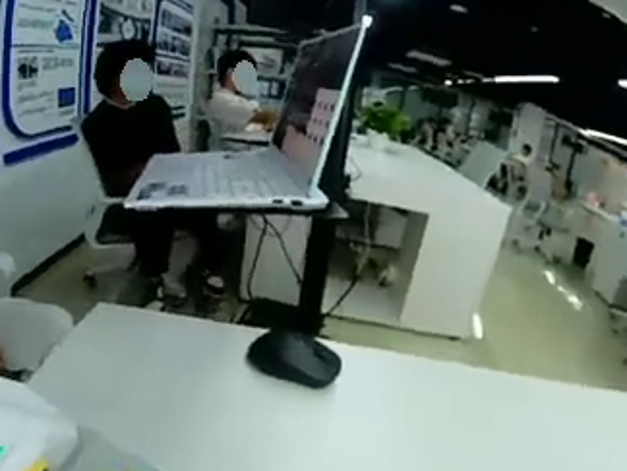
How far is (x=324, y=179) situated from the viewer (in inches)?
23.94

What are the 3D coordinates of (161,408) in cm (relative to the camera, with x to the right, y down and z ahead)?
(-13.9, 15.6, 33.4)

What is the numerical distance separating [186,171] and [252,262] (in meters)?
1.189

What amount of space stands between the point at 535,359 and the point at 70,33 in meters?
3.203

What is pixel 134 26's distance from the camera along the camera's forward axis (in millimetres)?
2507

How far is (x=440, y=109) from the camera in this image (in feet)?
16.771

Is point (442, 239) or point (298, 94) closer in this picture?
point (298, 94)

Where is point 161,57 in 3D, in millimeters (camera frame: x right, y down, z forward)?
(-1188, -1568, 3080)

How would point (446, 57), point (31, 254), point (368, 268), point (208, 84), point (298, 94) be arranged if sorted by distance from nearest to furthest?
1. point (298, 94)
2. point (31, 254)
3. point (368, 268)
4. point (208, 84)
5. point (446, 57)

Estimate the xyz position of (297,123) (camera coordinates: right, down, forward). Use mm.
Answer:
(-23, -192, 680)

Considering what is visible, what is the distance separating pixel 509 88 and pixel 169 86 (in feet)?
13.751

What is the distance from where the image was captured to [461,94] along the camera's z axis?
198.31 inches

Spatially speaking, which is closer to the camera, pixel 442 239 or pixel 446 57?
pixel 442 239

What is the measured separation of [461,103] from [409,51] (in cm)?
94.1

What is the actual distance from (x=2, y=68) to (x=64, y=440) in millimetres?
1948

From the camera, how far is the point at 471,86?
4983mm

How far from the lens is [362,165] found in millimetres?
1979

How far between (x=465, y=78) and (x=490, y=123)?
0.660m

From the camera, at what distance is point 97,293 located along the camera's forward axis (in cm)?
188.1

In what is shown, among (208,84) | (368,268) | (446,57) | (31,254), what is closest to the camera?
(31,254)

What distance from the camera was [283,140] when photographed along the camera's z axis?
733mm

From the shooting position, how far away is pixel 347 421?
36.5 centimetres

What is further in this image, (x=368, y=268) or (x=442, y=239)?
(x=368, y=268)
